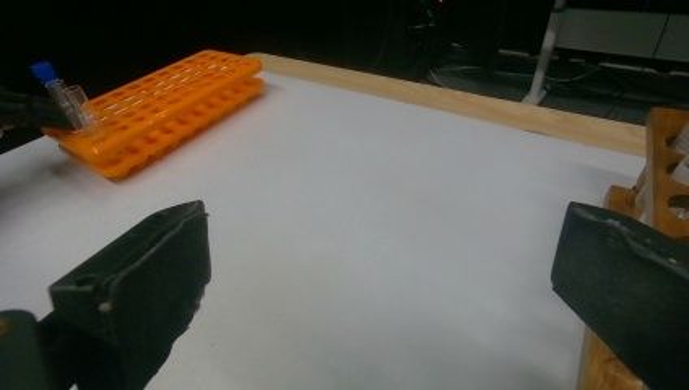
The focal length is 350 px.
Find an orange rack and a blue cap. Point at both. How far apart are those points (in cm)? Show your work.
Orange rack: at (158, 109), depth: about 40.1 cm
Blue cap: at (44, 72), depth: about 33.4 cm
Gap in the image plane: about 7.6 cm
Depth gap = 40.1 - 33.4 = 6.7 cm
Straight-line distance = sqrt(gap in the image plane^2 + depth gap^2) = sqrt(7.6^2 + 6.7^2) = 10.1 cm
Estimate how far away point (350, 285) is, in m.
0.26
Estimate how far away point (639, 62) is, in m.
1.66
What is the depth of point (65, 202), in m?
0.36
